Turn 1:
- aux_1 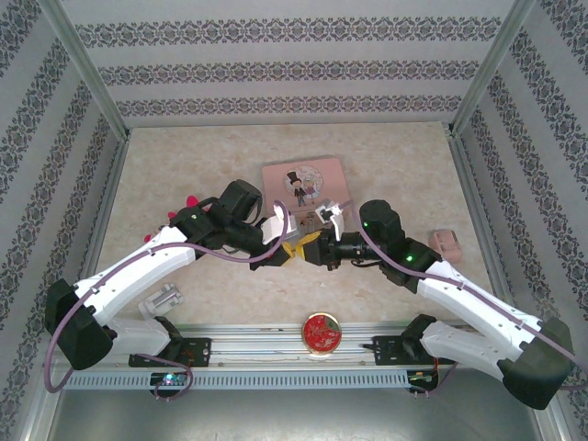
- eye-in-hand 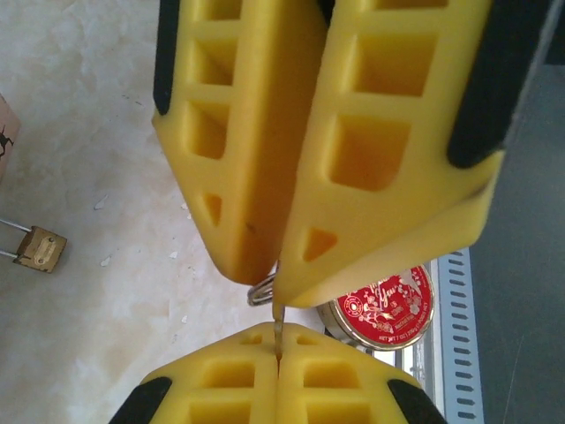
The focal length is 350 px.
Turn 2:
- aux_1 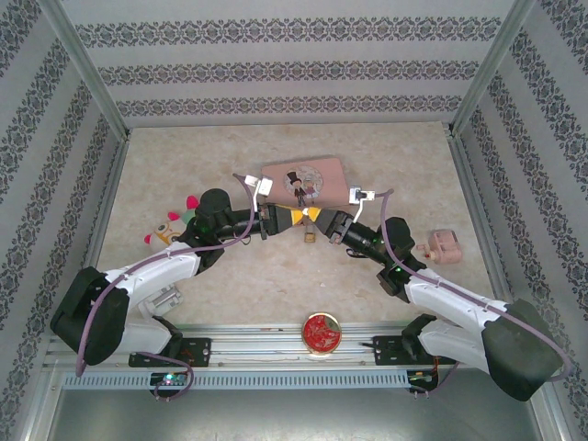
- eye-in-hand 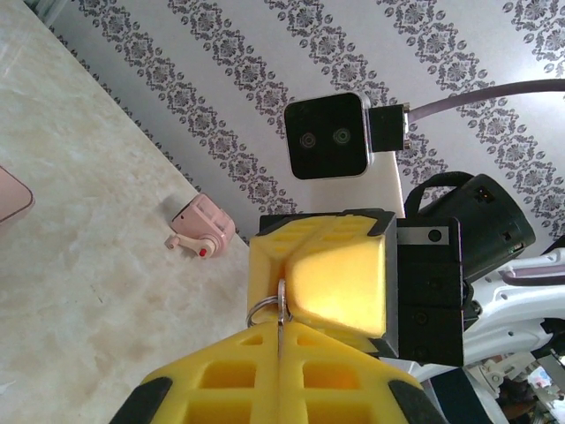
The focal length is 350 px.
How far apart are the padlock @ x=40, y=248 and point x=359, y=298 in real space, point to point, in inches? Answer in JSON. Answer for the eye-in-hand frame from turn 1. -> {"answer_in": 9.9}
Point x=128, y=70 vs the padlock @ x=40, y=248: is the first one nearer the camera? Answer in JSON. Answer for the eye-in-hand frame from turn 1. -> {"answer": false}
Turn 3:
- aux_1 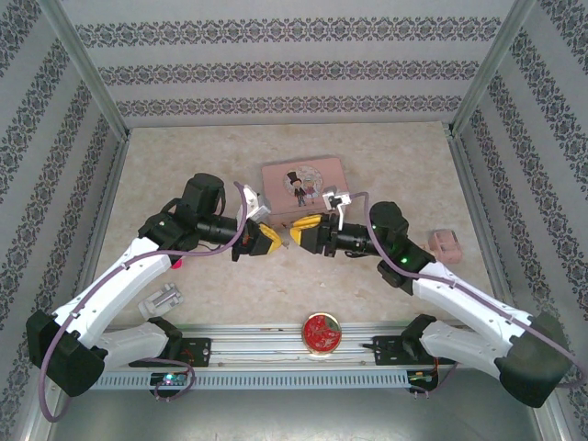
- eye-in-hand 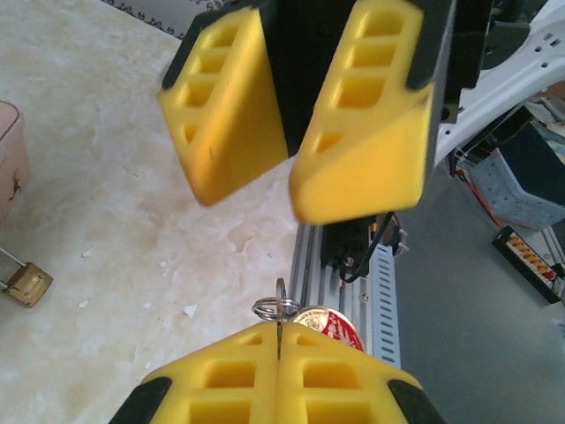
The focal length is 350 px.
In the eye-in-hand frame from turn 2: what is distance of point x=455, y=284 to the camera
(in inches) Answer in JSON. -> {"answer_in": 6.2}
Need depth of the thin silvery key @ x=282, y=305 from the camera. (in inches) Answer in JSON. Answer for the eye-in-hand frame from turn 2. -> {"answer_in": 4.0}
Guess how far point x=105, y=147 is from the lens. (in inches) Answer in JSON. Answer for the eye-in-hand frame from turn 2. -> {"answer_in": 20.3}
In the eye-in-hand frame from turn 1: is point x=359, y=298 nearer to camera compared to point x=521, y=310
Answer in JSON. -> {"answer": true}
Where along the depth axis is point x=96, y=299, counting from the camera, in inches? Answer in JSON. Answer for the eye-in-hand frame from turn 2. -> {"answer_in": 13.9}
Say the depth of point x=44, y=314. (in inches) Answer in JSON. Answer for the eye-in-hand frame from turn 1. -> {"answer_in": 10.3}
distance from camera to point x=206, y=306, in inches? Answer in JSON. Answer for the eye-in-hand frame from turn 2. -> {"answer_in": 18.6}
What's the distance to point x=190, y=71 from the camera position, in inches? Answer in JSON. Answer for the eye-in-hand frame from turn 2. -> {"answer_in": 25.8}
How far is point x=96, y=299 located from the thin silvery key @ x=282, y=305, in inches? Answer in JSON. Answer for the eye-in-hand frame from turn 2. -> {"answer_in": 12.5}
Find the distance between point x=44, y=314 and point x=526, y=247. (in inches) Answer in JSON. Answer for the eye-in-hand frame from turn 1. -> {"answer_in": 19.2}
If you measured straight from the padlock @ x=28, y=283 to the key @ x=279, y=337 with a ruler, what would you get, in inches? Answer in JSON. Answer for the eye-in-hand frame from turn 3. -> {"answer_in": 11.6}
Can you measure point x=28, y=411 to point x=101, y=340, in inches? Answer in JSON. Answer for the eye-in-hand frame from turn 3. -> {"answer_in": 2.6}
